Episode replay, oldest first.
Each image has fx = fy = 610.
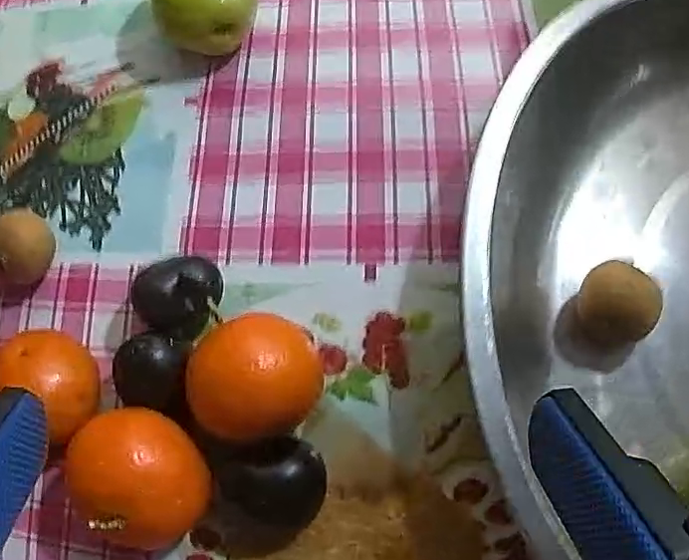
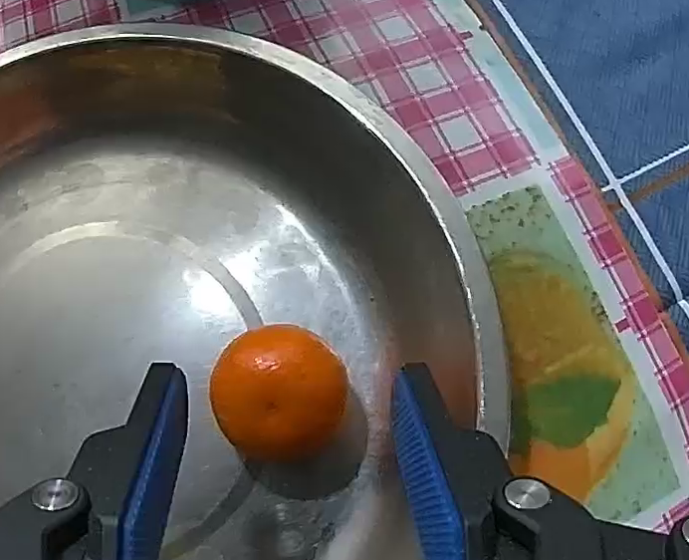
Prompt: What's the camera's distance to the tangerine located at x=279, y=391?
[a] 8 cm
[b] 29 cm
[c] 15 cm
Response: c

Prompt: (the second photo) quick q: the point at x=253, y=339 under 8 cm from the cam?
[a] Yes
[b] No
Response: b

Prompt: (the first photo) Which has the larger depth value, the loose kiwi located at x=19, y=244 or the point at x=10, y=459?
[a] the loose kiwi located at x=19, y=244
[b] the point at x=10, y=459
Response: a

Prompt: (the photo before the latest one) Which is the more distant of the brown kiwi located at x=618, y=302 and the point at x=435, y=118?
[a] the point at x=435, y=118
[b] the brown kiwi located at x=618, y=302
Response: a

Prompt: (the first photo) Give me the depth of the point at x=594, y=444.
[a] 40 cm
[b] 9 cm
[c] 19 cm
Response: b

